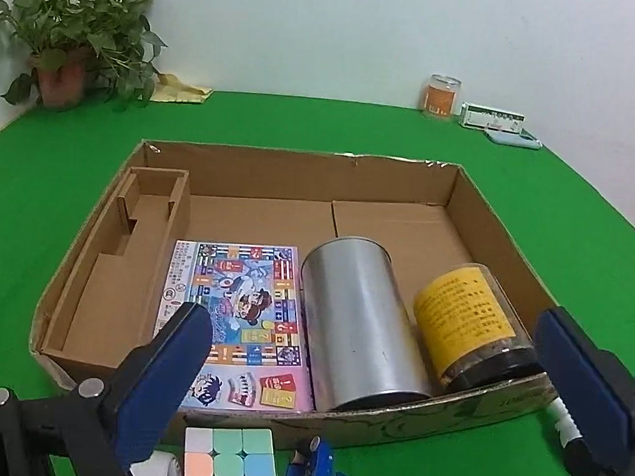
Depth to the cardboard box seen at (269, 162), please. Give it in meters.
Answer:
0.489
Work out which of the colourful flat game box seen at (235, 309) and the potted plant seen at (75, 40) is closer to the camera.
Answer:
colourful flat game box
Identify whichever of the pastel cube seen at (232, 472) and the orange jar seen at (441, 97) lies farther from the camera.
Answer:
orange jar
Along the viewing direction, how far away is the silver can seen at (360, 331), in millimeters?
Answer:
258
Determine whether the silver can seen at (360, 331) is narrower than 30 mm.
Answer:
no
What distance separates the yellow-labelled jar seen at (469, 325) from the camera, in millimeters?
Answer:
271
